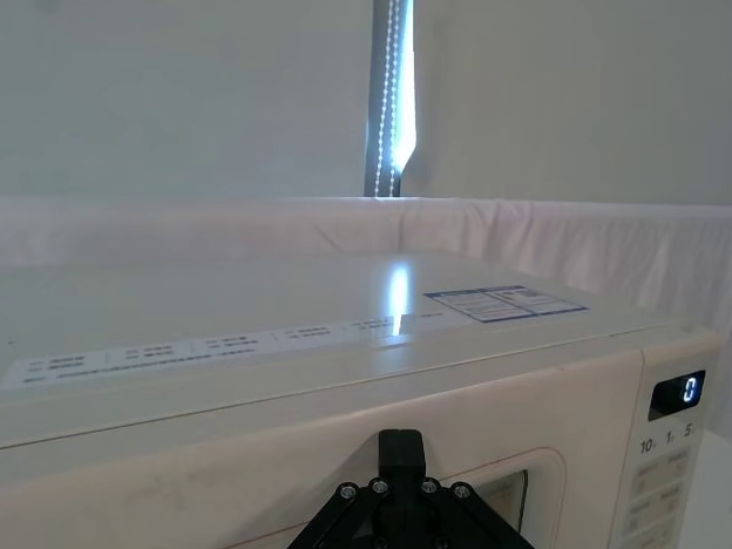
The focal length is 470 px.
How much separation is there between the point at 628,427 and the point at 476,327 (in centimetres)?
9.6

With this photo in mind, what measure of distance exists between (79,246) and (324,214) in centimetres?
23.0

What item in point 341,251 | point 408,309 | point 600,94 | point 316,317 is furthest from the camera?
point 600,94

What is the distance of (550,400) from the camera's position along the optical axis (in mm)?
211

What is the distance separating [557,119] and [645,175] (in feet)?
0.846

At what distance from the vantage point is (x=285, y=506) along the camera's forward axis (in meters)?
0.157

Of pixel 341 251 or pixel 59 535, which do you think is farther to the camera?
pixel 341 251

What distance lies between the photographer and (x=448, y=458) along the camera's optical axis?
0.188m

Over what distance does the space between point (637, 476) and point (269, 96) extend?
620mm

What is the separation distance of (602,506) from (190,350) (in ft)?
0.769

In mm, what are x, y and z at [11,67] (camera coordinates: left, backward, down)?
(407, -537, -238)

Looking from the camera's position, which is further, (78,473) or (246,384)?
(246,384)

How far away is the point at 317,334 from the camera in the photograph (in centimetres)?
23.6

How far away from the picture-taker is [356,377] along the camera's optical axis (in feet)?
0.623

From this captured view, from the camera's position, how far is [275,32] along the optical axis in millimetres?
645

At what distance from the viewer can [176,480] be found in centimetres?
13.7

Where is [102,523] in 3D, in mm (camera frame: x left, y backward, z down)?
(74, -130, 70)

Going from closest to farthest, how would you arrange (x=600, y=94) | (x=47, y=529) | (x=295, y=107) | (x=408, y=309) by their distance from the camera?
(x=47, y=529), (x=408, y=309), (x=295, y=107), (x=600, y=94)

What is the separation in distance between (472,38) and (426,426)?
74.7 cm

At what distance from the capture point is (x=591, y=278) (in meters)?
0.708

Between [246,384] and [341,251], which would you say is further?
[341,251]

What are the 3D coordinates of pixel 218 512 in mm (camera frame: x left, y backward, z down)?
(46, -145, 75)

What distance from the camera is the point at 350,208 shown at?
1.691ft
